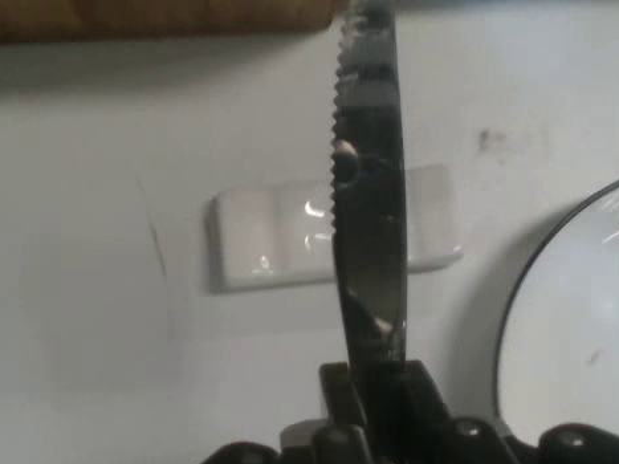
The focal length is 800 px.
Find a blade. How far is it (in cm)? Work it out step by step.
Location: (370, 236)
Opposite edges: (334, 162), (402, 160)
Span in the image = sqrt((402 - 334)**2 + (162 - 160)**2) = 68 px
True span ~ 1.5 cm
Depth = focal length * true span / span in the image = 800 * 1.5 / 68 = 17.6 cm
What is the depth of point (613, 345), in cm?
35.2
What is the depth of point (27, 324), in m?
0.367
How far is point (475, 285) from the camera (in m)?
0.360
